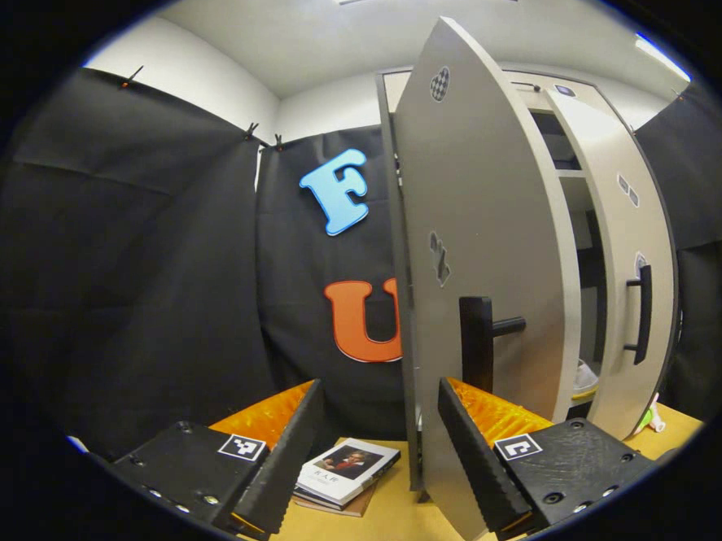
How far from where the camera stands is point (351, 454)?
59.6cm

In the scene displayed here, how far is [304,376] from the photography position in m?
0.880

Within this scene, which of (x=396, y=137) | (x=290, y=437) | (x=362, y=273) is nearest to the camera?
(x=290, y=437)

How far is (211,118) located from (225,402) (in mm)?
1033

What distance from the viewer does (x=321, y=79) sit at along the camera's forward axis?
1236mm

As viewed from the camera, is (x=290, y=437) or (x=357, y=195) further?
(x=357, y=195)

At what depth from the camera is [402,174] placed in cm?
36.1

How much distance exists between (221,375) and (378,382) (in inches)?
20.73

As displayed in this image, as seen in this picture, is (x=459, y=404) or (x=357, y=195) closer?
(x=459, y=404)

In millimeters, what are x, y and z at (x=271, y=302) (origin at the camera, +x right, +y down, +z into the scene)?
(-329, 130, 906)

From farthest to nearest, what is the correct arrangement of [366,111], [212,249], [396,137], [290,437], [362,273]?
1. [366,111]
2. [362,273]
3. [212,249]
4. [396,137]
5. [290,437]

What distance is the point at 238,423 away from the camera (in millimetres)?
80

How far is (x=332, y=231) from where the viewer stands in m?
0.914

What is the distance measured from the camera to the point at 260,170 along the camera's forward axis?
926 mm

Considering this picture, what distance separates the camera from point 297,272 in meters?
0.905

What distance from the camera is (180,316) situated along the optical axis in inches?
22.32

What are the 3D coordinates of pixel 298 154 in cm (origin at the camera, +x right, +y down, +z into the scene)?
(-26.7, -53.6, 94.7)

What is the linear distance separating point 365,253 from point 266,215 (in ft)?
1.354

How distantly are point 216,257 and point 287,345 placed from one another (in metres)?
0.433

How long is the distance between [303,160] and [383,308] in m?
0.720

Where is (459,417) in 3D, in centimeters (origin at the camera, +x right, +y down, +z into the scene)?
(4.1, 7.4, 9.1)

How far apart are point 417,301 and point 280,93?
71.56 inches

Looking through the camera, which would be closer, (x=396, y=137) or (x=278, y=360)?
(x=396, y=137)
